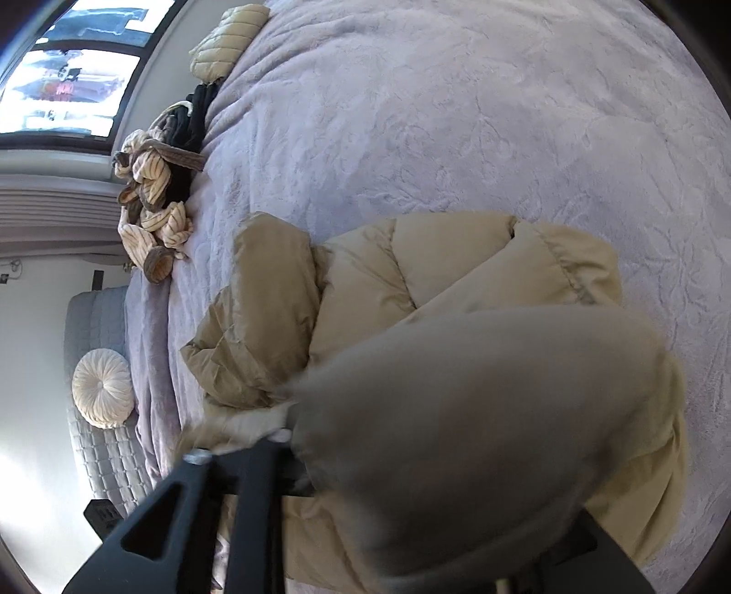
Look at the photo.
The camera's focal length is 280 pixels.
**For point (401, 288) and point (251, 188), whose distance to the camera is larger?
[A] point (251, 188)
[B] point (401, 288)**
A

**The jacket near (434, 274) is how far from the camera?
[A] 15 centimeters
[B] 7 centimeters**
A

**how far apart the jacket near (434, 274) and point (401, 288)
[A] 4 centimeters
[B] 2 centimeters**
B

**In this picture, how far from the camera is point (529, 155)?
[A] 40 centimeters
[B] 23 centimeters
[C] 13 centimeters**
C

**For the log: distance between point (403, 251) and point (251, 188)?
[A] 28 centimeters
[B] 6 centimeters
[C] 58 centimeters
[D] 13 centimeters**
A

